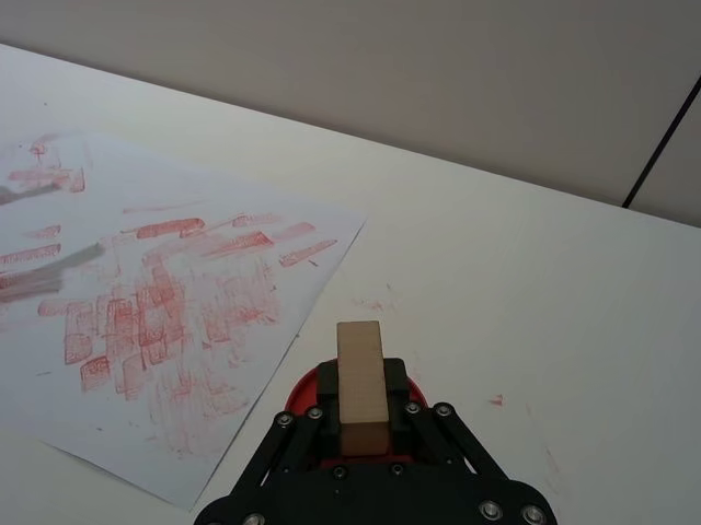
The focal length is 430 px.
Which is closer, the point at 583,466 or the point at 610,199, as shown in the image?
the point at 583,466

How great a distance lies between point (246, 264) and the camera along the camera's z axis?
0.262 meters

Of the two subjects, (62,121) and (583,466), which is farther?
(62,121)

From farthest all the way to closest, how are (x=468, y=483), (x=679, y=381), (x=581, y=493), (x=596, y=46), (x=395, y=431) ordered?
(x=596, y=46) → (x=679, y=381) → (x=581, y=493) → (x=395, y=431) → (x=468, y=483)

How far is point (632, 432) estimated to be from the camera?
203mm

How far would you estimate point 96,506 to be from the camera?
164 millimetres

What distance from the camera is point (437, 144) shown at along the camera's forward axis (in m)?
0.390

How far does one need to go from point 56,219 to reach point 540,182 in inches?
14.77

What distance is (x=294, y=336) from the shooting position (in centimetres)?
22.8

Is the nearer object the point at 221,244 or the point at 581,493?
the point at 581,493

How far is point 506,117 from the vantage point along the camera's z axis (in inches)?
14.07

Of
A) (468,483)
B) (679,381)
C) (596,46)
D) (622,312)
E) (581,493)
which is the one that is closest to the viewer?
(468,483)

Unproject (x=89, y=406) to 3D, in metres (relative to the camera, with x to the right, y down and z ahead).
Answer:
(-0.118, 0.065, 0.191)

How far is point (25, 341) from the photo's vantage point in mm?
212

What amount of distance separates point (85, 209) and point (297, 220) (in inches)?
5.59

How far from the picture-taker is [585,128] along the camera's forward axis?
0.343 m

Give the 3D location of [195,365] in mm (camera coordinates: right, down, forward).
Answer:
(-77, 51, 211)

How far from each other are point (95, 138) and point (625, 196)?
44.8 cm

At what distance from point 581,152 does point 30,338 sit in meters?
0.399

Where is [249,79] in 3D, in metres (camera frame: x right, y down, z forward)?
(-0.100, -0.178, 0.415)

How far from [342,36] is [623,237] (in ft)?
0.904

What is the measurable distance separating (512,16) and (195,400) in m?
0.334

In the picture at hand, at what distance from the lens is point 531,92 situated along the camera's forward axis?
1.118 feet
